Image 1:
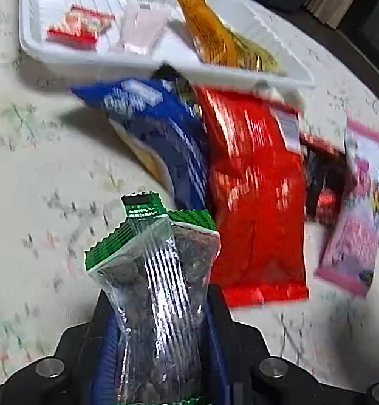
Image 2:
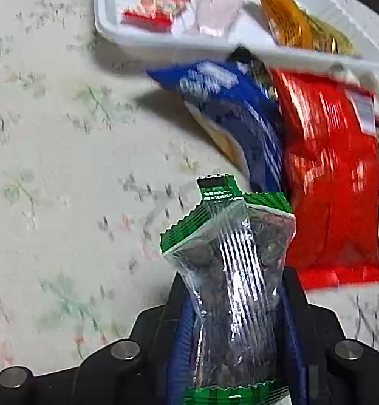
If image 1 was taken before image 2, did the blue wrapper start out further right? no
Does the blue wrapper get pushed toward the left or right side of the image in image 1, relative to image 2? left
